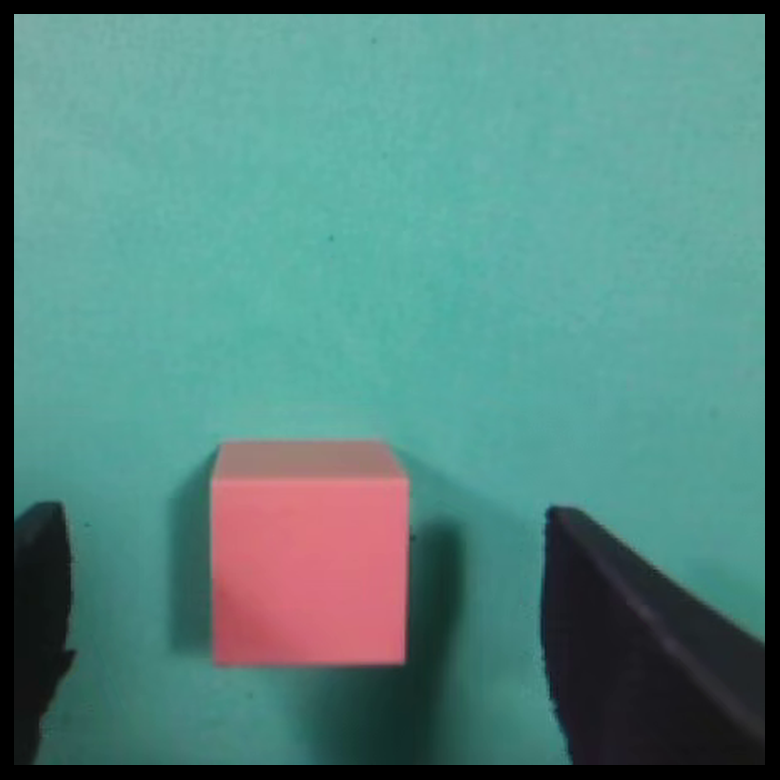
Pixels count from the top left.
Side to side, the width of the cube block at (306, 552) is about 3.4 centimetres.
